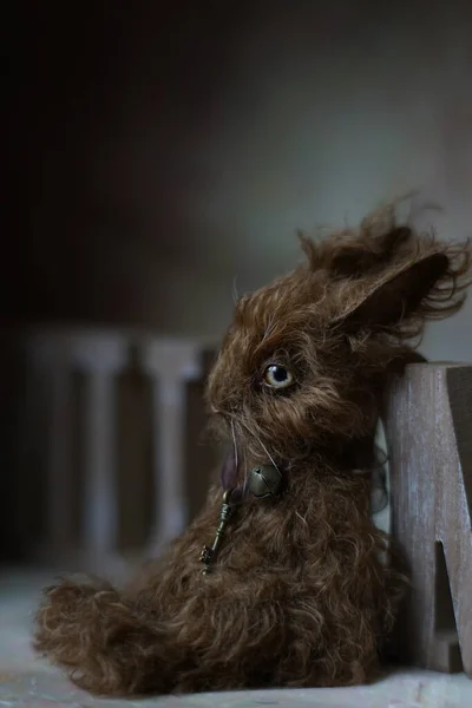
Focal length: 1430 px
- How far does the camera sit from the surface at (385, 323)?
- 48.0 cm
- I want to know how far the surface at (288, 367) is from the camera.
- 46.6 cm
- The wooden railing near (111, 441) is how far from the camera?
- 69.9 cm
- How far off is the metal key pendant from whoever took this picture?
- 47.6 cm
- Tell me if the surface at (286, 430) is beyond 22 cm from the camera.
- yes
